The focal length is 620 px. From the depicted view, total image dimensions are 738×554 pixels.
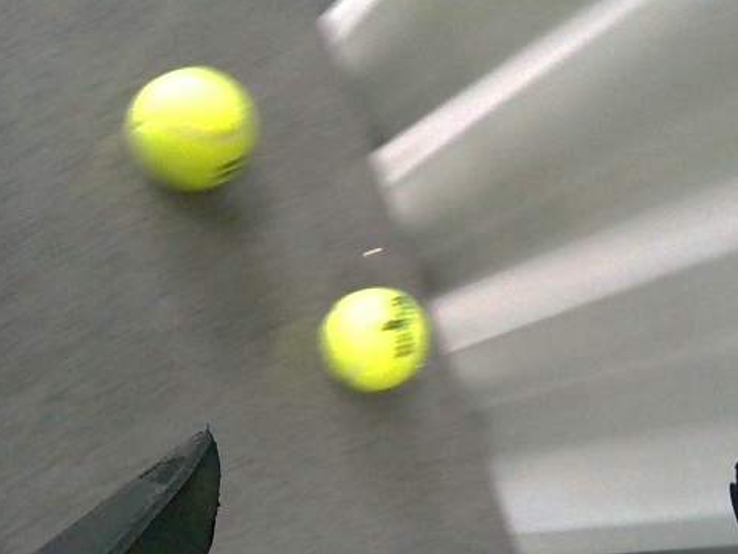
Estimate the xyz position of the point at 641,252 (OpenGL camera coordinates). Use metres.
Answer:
(0.183, 0.017, -0.403)

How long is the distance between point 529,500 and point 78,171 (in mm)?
419

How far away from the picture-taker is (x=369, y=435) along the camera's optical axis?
0.458m

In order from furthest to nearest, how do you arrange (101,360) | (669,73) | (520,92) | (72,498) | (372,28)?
1. (372,28)
2. (520,92)
3. (669,73)
4. (101,360)
5. (72,498)

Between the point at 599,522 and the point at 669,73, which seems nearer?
the point at 669,73

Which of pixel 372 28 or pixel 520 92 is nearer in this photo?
pixel 520 92

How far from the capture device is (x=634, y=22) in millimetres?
377

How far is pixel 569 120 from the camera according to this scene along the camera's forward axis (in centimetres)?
44.1

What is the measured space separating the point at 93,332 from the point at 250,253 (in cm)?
12.7

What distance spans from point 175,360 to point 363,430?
150mm

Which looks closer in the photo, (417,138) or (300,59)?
(417,138)

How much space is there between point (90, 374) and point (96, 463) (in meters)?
0.048

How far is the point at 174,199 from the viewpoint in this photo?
0.422 metres

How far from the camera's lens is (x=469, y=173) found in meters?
0.504

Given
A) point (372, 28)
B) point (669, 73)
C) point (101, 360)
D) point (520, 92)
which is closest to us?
point (101, 360)

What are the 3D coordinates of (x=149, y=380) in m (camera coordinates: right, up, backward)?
(-0.126, -0.060, -0.362)

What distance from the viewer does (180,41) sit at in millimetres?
482

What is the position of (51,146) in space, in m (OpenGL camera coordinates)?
(-0.185, 0.076, -0.380)

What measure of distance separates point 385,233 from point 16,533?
359mm

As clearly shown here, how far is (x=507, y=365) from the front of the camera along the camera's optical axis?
0.504 metres

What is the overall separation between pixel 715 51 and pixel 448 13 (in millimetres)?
215

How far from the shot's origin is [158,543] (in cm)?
8.1

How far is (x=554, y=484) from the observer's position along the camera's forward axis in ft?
1.615
